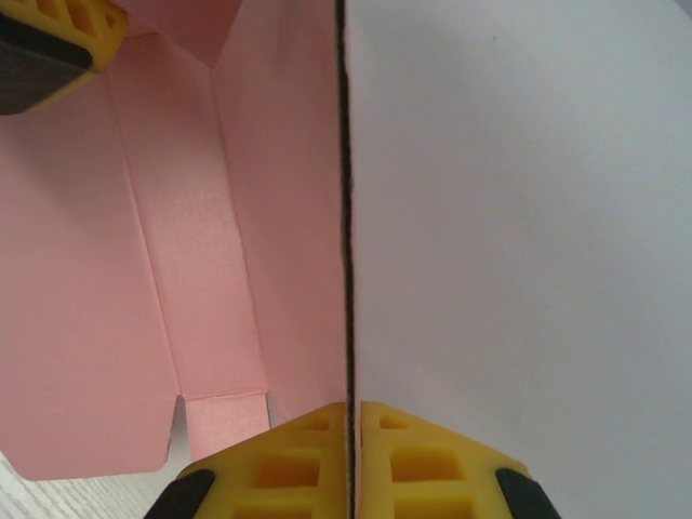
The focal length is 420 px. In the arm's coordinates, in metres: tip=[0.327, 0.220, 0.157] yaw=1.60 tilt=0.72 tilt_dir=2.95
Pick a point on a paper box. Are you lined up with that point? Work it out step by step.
Paper box: pixel (163, 271)
Spot straight below the gripper: (303, 386)
Offset right in the picture ≈ -0.068 m
Offset up in the picture ≈ 0.053 m
Picture right, in the arm's axes = (cos(yaw), sin(yaw)) = (cos(1.60), sin(1.60)) = (-0.029, 1.000)
Picture up, in the arm's axes = (-sin(yaw), cos(yaw)) = (-1.000, -0.029)
Move = offset right × picture right + offset up × picture up = -0.068 × (-0.029, 1.000) + 0.053 × (-1.000, -0.029) = (-0.051, -0.070) m
New position = tip + move = (0.327, 0.220) + (-0.051, -0.070) = (0.276, 0.150) m
Length of the move = √((-0.051)² + (-0.070)²) = 0.087 m
Lined up (within 0.02 m)? 0.087 ≥ 0.02, so no
